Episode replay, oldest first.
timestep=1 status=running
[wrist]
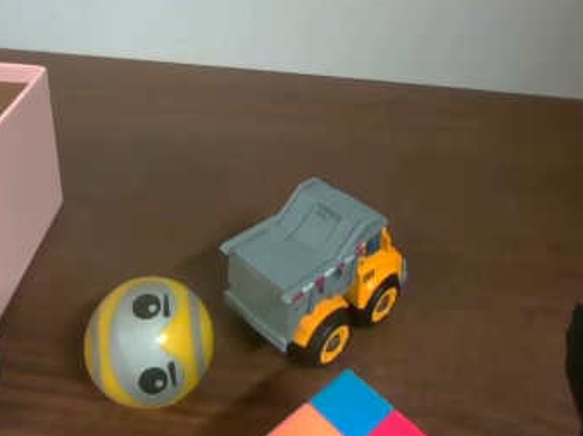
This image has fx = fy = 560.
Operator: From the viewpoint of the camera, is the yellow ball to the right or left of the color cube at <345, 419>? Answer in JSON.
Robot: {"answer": "left"}
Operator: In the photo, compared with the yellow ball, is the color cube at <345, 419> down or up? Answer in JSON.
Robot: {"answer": "down"}
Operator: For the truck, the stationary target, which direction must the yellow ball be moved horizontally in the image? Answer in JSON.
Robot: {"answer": "right"}
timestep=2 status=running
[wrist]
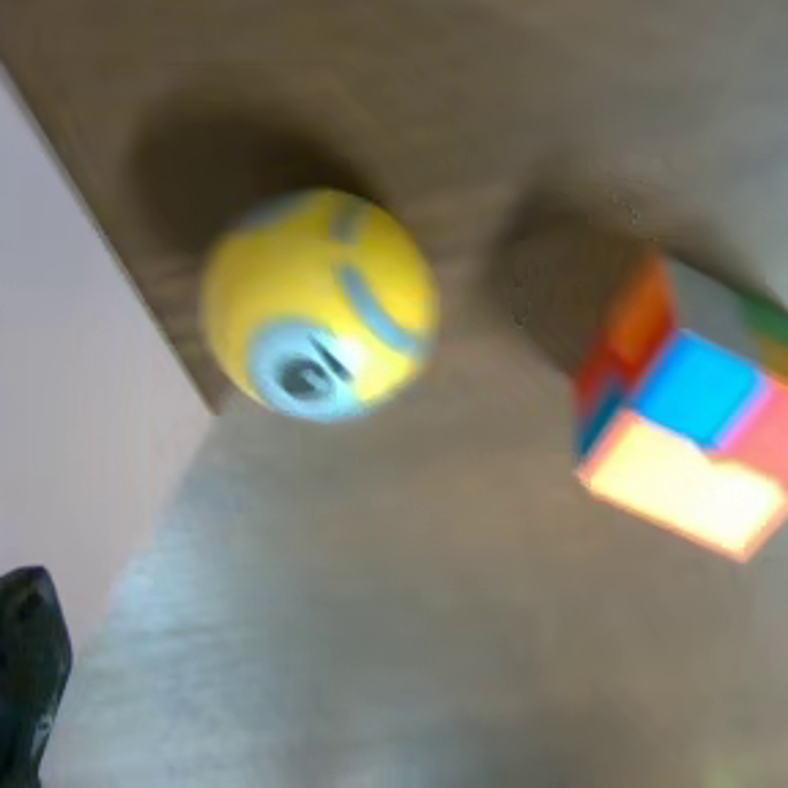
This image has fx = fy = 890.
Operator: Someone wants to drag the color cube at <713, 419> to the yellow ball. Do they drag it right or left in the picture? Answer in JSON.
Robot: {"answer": "left"}
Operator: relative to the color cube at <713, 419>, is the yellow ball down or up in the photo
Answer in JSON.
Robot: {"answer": "up"}
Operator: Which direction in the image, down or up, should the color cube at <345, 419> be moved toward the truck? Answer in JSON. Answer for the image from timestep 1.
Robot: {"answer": "up"}
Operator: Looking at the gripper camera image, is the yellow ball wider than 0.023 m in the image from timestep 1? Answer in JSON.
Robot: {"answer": true}
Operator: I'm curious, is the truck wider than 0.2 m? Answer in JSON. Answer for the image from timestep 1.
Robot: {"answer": false}
